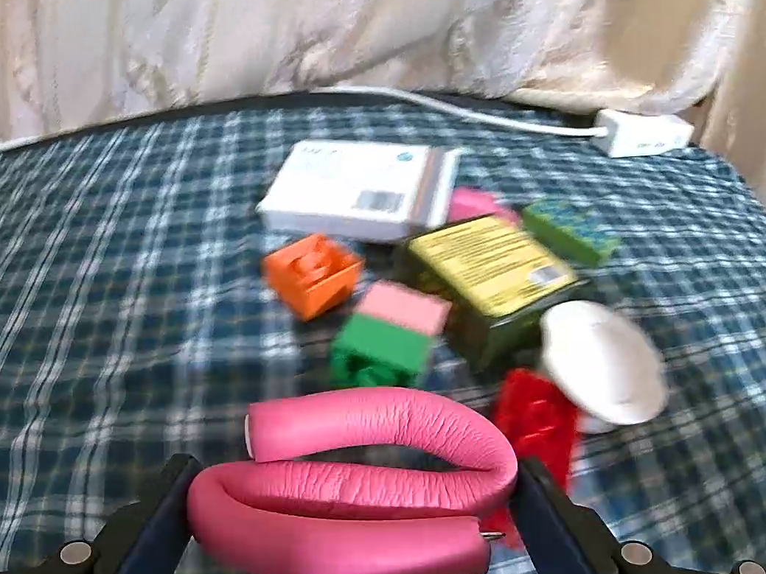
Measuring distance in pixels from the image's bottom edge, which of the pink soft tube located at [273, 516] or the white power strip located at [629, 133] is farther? the white power strip
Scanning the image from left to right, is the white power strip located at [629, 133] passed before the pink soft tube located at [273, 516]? no
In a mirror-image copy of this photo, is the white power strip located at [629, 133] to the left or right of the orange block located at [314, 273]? left
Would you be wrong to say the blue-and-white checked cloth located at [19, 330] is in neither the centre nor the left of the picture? yes
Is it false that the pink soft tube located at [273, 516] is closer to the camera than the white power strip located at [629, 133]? no
